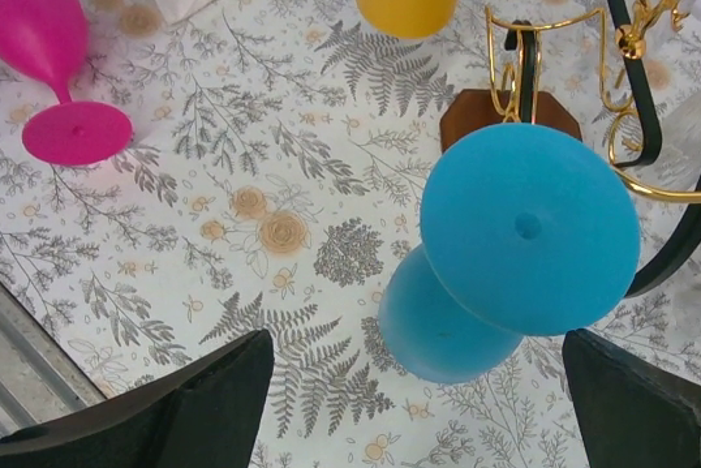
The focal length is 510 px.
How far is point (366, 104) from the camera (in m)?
0.485
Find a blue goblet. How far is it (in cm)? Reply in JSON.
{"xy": [528, 252], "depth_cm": 16.9}
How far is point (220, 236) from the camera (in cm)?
42.4
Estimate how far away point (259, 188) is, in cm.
44.3
